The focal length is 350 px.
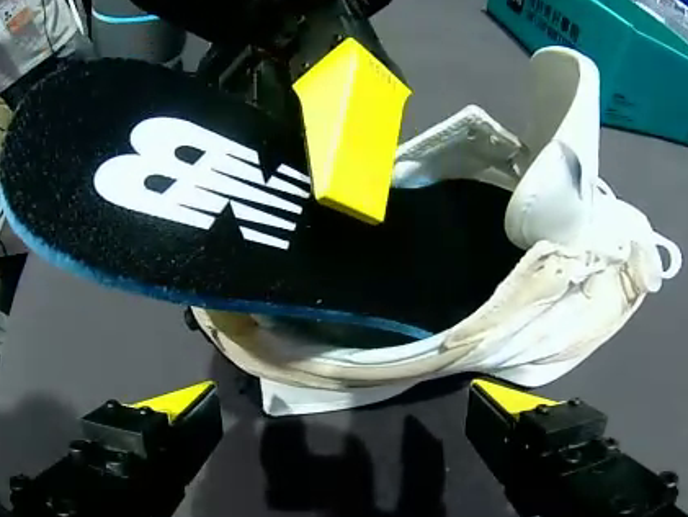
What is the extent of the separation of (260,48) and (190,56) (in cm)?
39.6

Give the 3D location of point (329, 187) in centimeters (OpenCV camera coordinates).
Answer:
(-0.3, -1.5, 7.0)

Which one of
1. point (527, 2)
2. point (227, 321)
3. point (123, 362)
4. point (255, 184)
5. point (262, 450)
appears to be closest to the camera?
point (255, 184)

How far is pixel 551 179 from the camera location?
81 millimetres

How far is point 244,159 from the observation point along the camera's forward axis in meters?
0.072

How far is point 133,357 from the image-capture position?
194 millimetres

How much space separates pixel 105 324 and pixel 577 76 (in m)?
0.294

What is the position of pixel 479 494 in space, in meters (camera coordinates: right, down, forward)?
(0.076, 0.131, 0.149)

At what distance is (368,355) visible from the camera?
0.112 metres

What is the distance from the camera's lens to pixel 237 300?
58 millimetres

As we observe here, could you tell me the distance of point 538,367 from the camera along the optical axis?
0.155 meters

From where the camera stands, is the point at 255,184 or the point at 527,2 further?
the point at 527,2

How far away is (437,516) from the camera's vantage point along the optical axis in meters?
0.145

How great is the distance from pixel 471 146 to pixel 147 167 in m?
0.120

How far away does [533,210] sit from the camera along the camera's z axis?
0.088 metres

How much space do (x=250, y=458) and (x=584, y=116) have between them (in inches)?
8.38

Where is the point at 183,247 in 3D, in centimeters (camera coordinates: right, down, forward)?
(-2.7, -0.2, 5.4)

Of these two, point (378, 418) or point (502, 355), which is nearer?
point (502, 355)

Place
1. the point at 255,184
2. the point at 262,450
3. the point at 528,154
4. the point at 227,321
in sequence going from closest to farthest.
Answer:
the point at 255,184 → the point at 227,321 → the point at 528,154 → the point at 262,450

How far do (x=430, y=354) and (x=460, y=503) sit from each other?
0.114 m

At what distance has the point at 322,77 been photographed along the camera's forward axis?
0.077 meters

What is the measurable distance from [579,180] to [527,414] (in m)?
0.066

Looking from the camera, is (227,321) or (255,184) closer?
(255,184)
